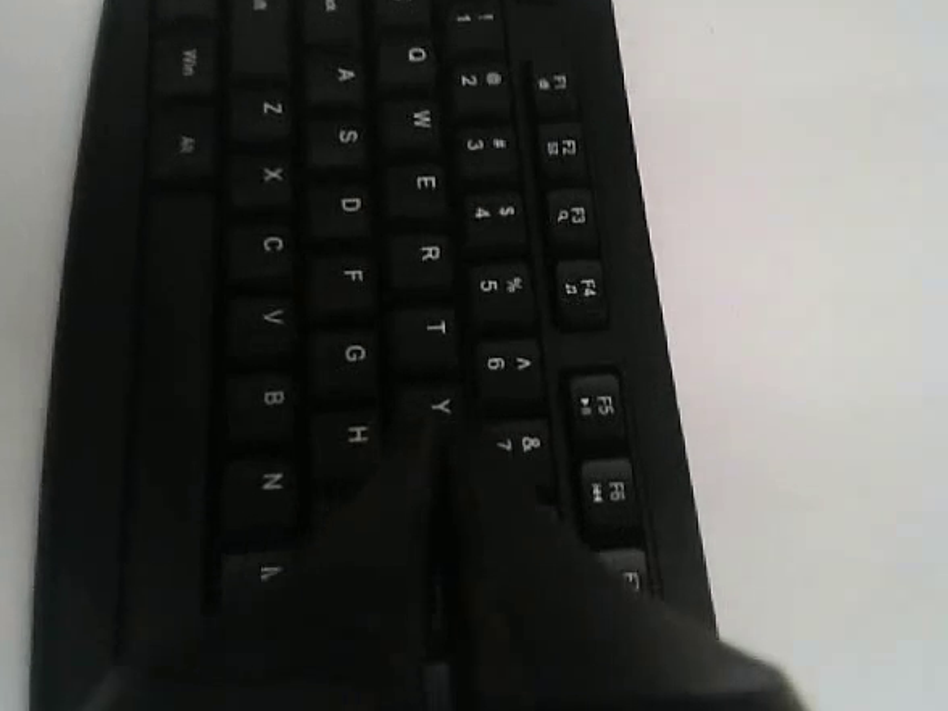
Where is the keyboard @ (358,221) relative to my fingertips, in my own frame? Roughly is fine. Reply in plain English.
The keyboard is 2 cm left, 2 cm up and 9 cm forward.
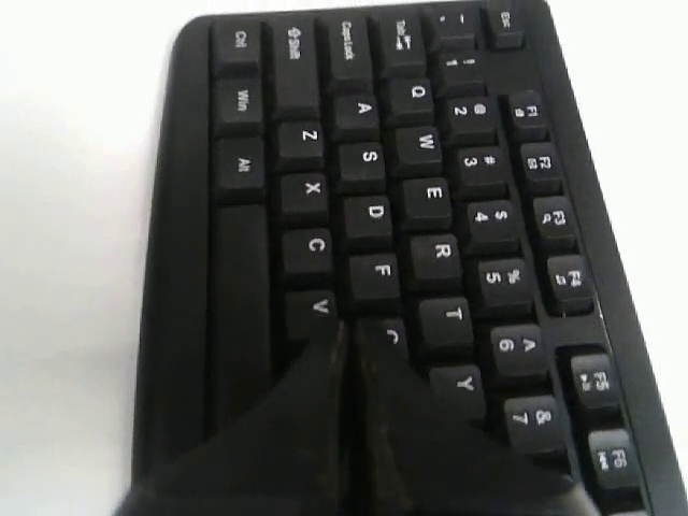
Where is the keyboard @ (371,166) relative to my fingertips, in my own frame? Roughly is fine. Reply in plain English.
The keyboard is 1 cm right, 4 cm up and 6 cm forward.
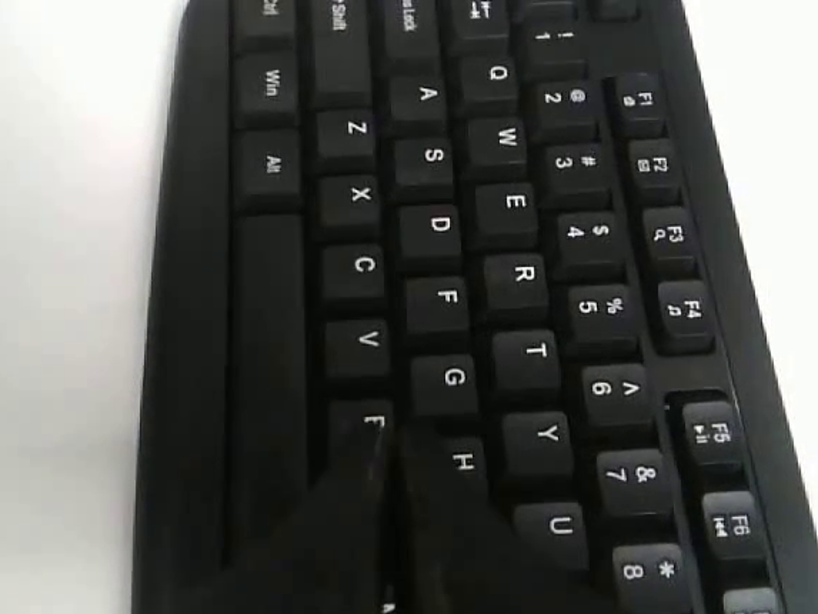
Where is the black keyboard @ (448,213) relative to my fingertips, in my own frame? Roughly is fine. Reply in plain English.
The black keyboard is 2 cm right, 4 cm up and 7 cm forward.
